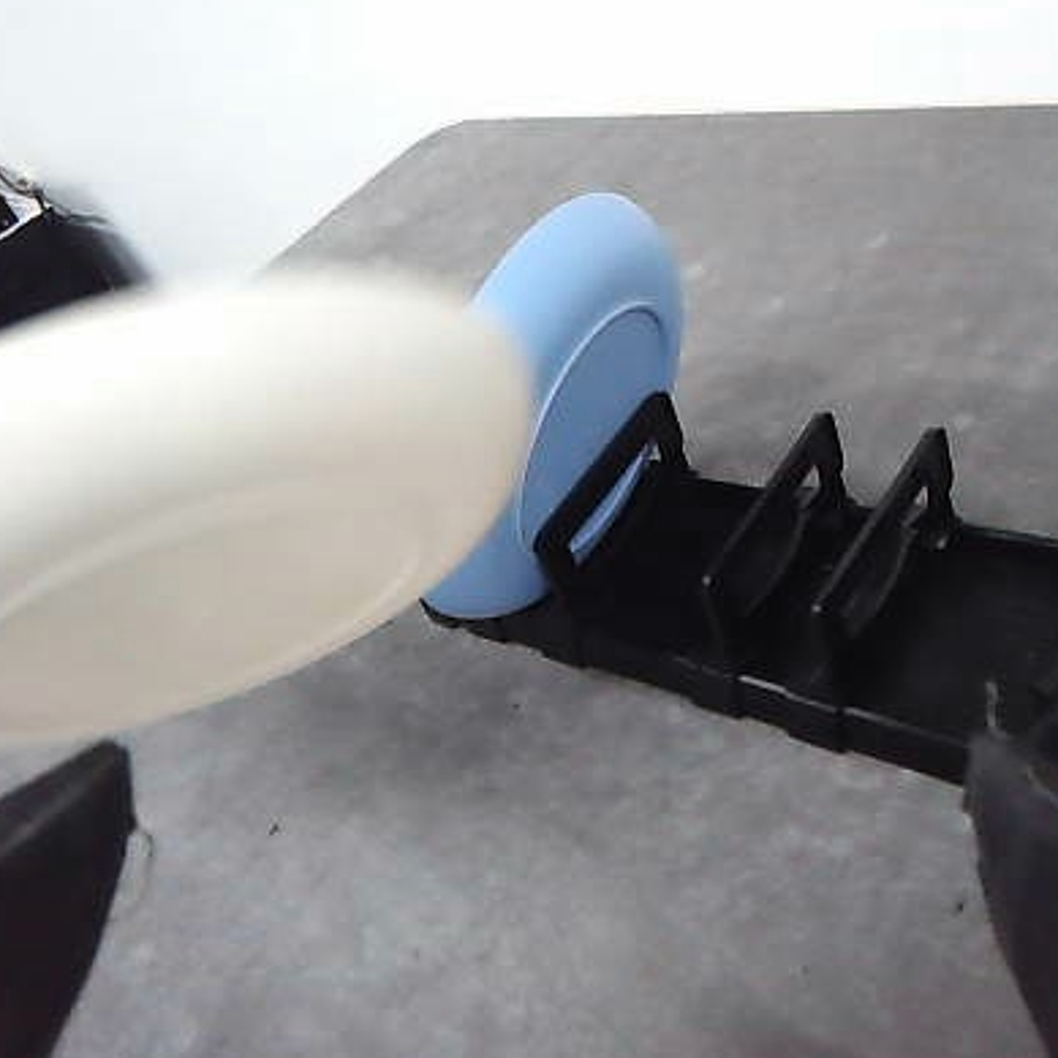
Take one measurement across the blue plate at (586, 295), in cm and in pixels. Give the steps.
Physical size ≈ 17.5 cm
Edge pixels: (534, 598), (597, 195)
Size in the image = sqrt((597 - 534)^2 + (598 - 195)^2) = 408 px
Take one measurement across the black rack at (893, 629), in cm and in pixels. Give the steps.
Physical size ≈ 13.1 cm
Edge pixels: (783, 730), (823, 414)
Size in the image = sqrt((823 - 783)^2 + (730 - 414)^2) = 319 px
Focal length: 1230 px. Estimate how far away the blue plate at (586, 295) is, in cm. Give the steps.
Depth = focal length * physical size / size in the image = 1230 * 17.5 / 408 = 52.8 cm
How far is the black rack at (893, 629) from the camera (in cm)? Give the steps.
Depth = focal length * physical size / size in the image = 1230 * 13.1 / 319 = 50.5 cm
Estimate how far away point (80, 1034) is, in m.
0.508
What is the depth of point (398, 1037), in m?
0.453
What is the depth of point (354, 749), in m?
0.574
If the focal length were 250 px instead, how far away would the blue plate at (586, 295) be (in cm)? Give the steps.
Depth = focal length * physical size / size in the image = 250 * 17.5 / 408 = 10.7 cm
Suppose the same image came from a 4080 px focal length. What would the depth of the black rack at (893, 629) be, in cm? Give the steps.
Depth = focal length * physical size / size in the image = 4080 * 13.1 / 319 = 167.5 cm
